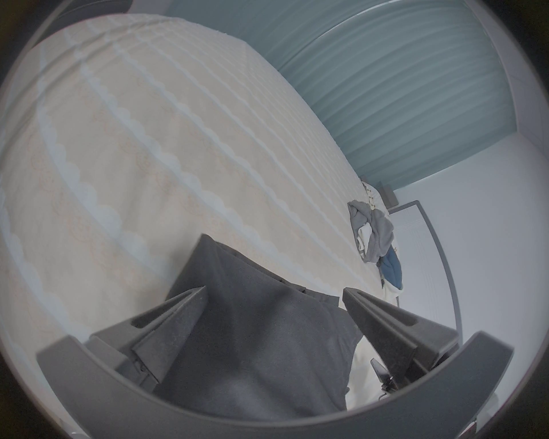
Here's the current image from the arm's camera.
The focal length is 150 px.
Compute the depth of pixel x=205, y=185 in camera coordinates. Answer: Approx. 14.3 centimetres
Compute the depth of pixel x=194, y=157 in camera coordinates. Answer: Approx. 14.2 centimetres
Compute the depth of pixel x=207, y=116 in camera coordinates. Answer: Approx. 17.2 centimetres
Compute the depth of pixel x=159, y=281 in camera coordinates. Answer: Approx. 8.7 centimetres
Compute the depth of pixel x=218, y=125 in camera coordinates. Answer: Approx. 18.3 centimetres
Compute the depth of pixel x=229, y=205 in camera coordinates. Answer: Approx. 15.6 centimetres
